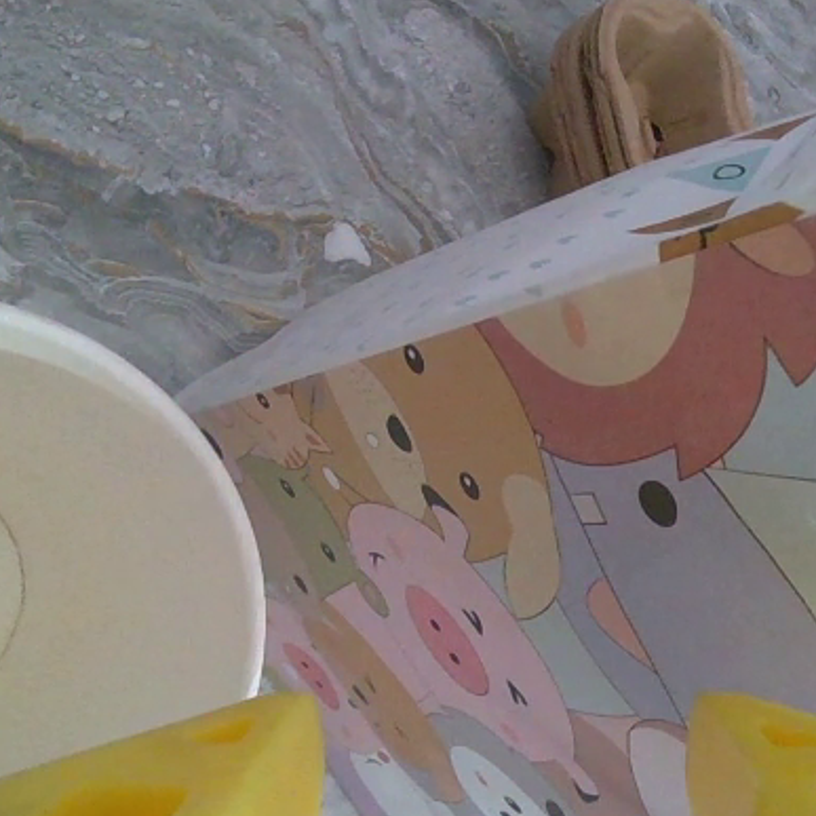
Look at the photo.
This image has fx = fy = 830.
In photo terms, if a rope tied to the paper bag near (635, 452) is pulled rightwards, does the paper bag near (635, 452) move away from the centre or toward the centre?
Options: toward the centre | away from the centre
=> away from the centre
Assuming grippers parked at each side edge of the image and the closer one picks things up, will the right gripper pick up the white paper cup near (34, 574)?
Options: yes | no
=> no
